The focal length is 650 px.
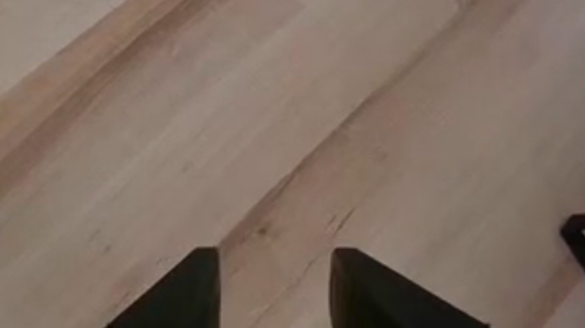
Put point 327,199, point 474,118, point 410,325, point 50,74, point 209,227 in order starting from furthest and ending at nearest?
1. point 474,118
2. point 327,199
3. point 209,227
4. point 50,74
5. point 410,325

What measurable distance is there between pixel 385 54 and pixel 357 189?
0.204 ft

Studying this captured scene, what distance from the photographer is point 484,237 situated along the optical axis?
31.0 centimetres

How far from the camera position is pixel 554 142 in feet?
1.093

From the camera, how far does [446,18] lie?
12.20 inches

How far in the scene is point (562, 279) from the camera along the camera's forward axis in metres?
0.329

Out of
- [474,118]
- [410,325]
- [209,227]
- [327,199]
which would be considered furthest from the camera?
[474,118]

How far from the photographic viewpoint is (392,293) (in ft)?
0.291

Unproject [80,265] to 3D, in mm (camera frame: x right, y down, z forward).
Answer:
(-78, 37, 228)

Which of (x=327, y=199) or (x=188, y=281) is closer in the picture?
(x=188, y=281)

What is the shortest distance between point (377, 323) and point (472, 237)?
9.25 inches

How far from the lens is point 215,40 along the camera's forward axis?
0.847 ft

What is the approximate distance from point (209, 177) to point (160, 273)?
0.042 metres

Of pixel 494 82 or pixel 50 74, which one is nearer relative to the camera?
pixel 50 74

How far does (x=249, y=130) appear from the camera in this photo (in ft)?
0.859

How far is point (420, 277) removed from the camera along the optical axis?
0.293 meters

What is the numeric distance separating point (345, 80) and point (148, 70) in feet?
0.285

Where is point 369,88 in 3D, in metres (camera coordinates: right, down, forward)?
(0.033, -0.033, 0.288)

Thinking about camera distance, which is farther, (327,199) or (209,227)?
(327,199)

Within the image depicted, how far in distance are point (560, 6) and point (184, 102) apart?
0.675 ft

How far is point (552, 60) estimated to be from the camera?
33.7 centimetres

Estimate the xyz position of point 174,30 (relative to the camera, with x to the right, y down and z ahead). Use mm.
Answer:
(-47, -52, 250)

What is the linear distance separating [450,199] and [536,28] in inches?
3.97
